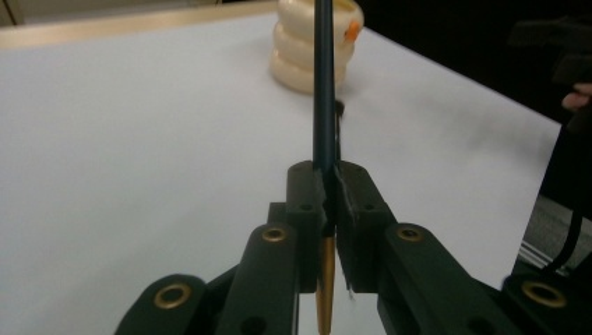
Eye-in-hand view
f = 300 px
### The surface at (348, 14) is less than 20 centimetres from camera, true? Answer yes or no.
No.

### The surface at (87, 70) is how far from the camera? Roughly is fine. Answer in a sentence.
It's about 32 centimetres away.

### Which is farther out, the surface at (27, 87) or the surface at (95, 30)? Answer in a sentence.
The surface at (95, 30), it's more distant.

